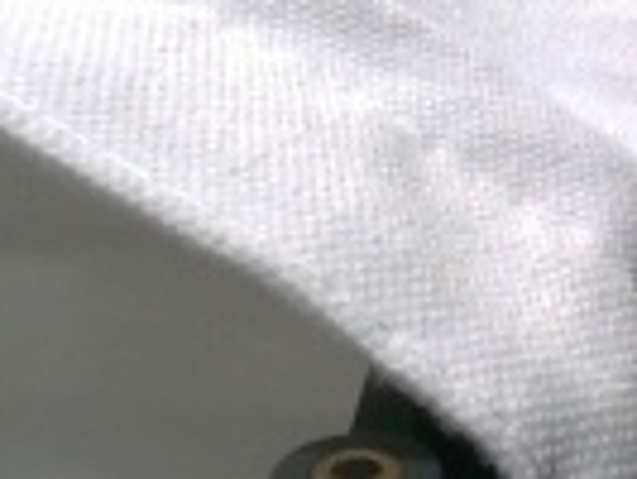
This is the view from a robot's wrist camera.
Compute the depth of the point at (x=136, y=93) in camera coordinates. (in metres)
0.091 m.

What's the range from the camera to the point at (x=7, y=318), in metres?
0.209 m.

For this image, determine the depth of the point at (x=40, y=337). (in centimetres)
20.9 cm.

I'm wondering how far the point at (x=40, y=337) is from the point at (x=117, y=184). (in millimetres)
130 mm.

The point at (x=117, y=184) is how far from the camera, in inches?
3.4 in.

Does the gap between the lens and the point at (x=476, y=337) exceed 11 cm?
No.

